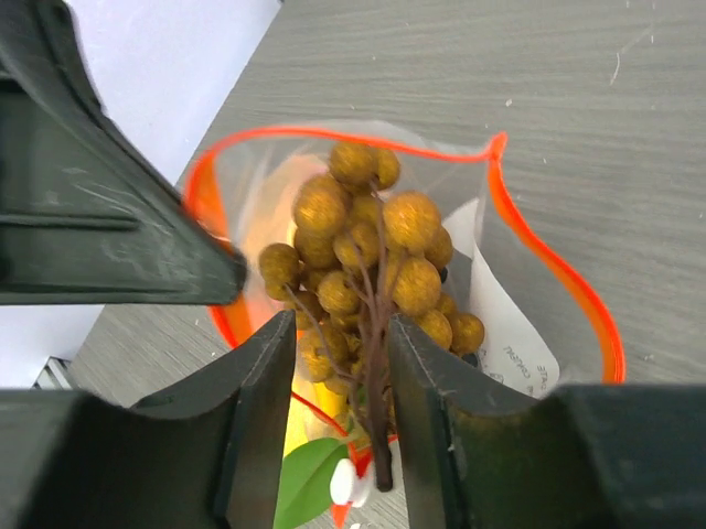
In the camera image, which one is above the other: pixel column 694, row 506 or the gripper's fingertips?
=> the gripper's fingertips
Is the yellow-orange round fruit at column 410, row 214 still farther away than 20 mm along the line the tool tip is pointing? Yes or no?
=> yes
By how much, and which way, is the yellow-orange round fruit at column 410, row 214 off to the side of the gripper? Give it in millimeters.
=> right 26 mm
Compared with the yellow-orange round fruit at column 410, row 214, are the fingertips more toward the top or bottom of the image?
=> bottom
